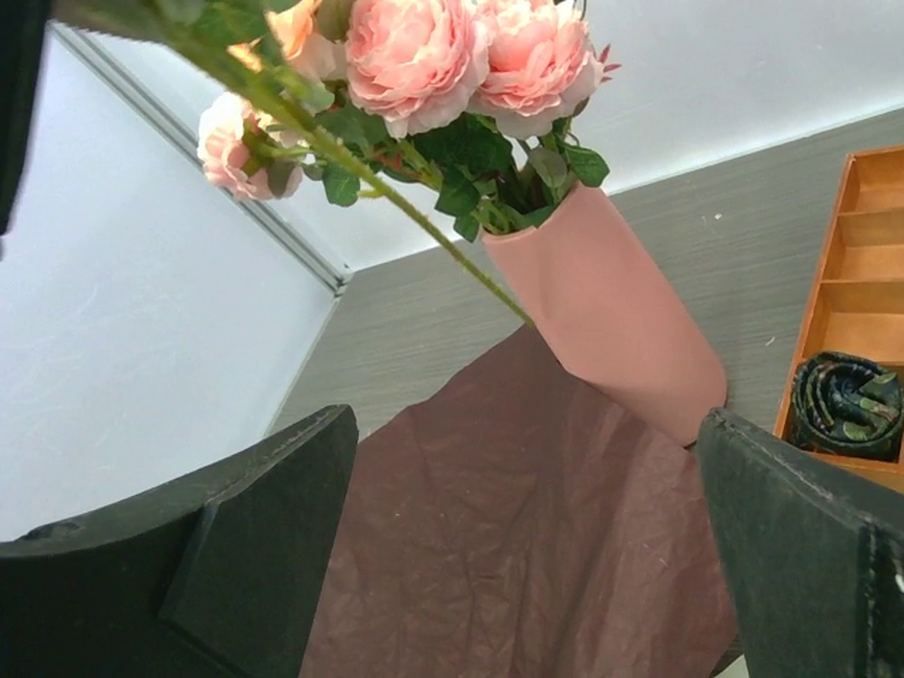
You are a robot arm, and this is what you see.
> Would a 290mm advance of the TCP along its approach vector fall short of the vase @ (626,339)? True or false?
false
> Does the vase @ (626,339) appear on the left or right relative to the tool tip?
right
